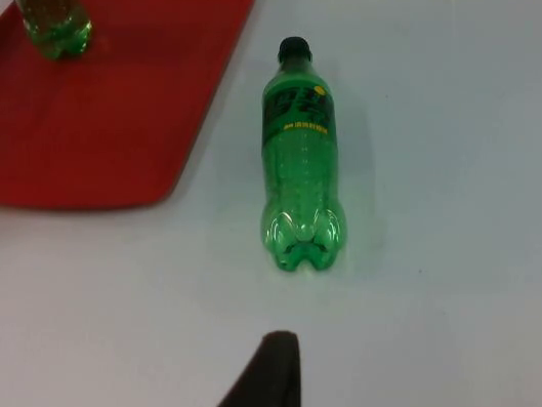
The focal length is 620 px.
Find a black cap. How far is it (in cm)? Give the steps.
Position in the image: (294, 46)
Edges: (279, 49), (309, 48)
Span in the image = sqrt((309 - 279)^2 + (49 - 48)^2) = 30 px
True span: about 2.7 cm
Distance = focal length * true span / span in the image = 620 * 2.7 / 30 = 55.8 cm
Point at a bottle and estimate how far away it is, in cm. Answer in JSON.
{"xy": [303, 225], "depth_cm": 43.7}
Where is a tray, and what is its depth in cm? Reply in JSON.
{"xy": [98, 127], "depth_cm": 56.5}
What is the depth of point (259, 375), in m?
0.095
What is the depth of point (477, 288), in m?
0.450
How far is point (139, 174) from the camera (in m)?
0.525
